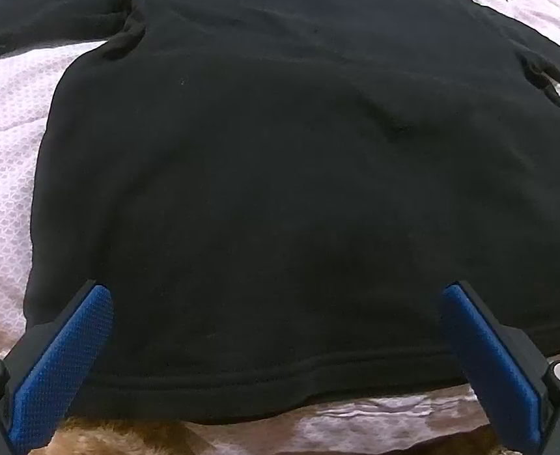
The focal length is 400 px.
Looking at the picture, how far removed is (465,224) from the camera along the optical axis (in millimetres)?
204

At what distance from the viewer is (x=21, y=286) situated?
0.156 meters

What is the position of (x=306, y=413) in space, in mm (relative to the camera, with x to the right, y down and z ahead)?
(13, 90, 179)

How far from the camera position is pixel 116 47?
20.9cm

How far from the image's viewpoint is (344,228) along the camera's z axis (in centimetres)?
18.7

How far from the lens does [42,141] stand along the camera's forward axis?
17.1 cm

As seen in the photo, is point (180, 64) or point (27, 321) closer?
point (27, 321)

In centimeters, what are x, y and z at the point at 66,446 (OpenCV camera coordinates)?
(-8.7, 9.4, 13.2)

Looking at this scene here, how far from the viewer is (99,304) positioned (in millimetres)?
107

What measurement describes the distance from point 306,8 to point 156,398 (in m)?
0.318

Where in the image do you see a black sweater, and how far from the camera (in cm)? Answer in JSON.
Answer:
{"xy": [307, 153], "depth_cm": 20.0}

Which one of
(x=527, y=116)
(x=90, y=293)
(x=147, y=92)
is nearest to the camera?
(x=90, y=293)

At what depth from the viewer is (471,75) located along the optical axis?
30.4 centimetres

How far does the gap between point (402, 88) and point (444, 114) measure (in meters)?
0.032

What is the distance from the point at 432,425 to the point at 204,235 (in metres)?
0.163

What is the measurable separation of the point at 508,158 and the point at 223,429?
0.753ft

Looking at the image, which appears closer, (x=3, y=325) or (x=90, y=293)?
(x=90, y=293)

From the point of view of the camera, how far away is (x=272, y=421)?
0.170m
